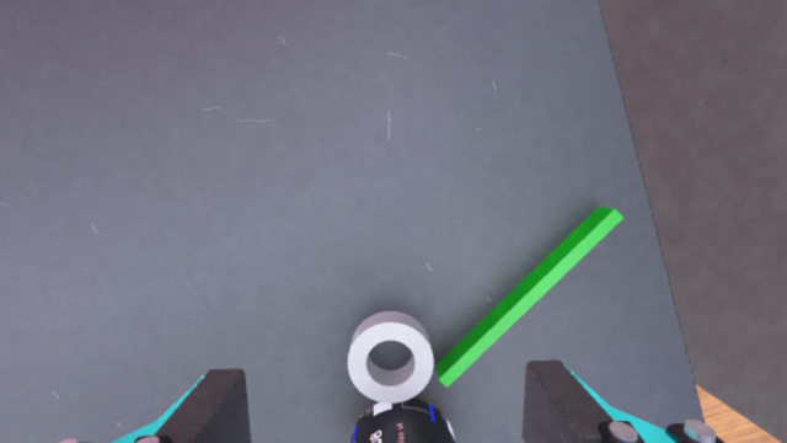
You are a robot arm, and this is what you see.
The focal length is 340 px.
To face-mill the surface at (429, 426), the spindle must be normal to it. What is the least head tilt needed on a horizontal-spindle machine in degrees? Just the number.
0

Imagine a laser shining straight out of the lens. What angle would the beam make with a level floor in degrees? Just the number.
83

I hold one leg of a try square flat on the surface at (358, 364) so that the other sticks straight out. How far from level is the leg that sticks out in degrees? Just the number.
90

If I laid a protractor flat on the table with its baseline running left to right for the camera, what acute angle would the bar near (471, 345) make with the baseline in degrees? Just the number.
46

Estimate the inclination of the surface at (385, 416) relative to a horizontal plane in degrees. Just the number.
90

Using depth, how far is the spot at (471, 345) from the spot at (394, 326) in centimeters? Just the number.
5

